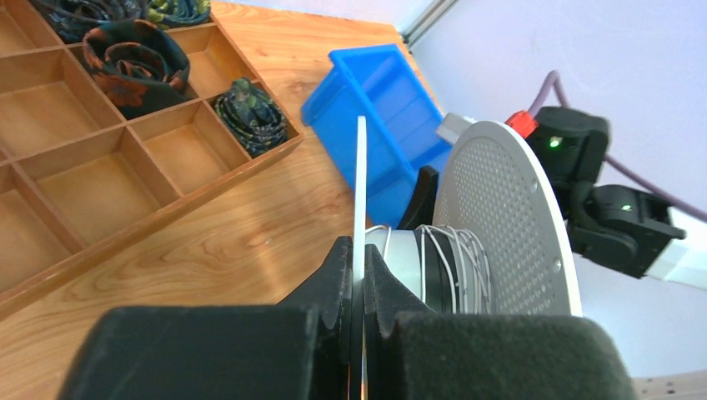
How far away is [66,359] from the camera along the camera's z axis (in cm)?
27.1

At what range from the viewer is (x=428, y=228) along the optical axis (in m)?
0.183

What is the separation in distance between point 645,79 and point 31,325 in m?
0.884

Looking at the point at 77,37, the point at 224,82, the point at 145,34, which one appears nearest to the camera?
the point at 77,37

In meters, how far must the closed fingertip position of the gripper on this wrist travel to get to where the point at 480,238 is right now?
0.064

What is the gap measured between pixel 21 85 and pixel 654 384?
753 millimetres

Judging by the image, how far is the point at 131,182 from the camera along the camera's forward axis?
0.346m

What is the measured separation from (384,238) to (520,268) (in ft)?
0.212

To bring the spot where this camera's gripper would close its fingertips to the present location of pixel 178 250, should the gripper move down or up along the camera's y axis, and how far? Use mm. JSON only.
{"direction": "down", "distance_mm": 27}

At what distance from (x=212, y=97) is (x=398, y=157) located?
0.223 metres

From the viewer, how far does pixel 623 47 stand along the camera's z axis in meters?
0.631

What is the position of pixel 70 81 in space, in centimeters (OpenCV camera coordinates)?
(-27.2, -11.5, 33.4)

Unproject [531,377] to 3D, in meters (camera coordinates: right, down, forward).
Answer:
(0.015, 0.015, 0.030)

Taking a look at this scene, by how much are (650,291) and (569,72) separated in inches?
18.00

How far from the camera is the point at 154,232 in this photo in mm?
341

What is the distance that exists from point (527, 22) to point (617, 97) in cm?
22.5

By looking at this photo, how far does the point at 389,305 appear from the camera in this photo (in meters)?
0.082

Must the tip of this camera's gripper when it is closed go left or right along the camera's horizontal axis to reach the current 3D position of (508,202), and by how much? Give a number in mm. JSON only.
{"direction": "right", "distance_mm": 61}

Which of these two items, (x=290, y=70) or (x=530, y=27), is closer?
(x=290, y=70)

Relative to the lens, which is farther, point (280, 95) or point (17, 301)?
point (280, 95)

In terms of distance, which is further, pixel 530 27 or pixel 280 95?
pixel 530 27

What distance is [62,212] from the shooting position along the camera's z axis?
0.303 meters

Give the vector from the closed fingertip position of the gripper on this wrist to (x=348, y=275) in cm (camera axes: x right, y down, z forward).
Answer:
(-0.3, 0.2, -4.7)

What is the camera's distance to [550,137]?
0.313 meters

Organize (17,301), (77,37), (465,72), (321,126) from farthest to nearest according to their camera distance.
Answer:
(465,72), (321,126), (77,37), (17,301)

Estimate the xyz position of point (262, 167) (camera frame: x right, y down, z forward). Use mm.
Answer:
(-116, -42, 427)

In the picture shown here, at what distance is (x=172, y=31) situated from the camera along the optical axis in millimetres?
390
